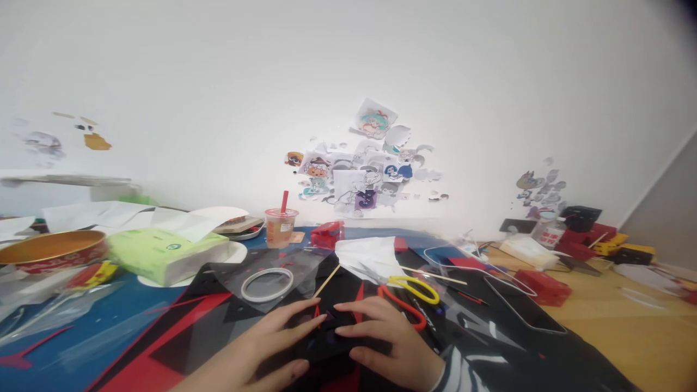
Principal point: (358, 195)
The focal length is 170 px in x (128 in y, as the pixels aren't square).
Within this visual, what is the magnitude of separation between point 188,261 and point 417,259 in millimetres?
504

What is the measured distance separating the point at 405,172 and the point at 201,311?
670 millimetres

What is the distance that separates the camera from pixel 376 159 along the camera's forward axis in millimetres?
632

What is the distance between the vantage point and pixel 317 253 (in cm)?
47.6

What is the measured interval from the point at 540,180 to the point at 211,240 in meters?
1.232

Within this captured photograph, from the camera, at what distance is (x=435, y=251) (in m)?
0.576

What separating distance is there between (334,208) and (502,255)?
780 millimetres

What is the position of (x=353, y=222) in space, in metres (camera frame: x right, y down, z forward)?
(-0.022, 0.150, 0.723)

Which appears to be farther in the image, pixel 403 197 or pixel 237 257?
pixel 403 197

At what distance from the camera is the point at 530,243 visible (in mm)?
733

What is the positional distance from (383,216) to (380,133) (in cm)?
41.9

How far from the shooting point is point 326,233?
0.571 meters

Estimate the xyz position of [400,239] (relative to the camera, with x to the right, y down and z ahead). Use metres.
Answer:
(0.146, 0.206, 0.608)

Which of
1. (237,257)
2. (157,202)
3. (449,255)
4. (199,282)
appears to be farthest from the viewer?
(157,202)

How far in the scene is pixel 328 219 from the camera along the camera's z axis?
2.246 feet

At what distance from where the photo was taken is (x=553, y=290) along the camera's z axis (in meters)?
0.438

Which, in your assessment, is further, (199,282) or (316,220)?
(316,220)

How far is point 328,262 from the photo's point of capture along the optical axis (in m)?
0.444

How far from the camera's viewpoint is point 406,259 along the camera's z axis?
470 mm

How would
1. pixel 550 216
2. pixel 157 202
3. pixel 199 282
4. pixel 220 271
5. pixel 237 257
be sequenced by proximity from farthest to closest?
pixel 550 216
pixel 157 202
pixel 237 257
pixel 220 271
pixel 199 282

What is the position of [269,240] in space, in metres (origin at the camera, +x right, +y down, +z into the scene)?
(-0.245, 0.166, 0.477)

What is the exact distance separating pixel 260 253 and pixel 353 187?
389 mm

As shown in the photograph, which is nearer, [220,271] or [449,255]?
[220,271]
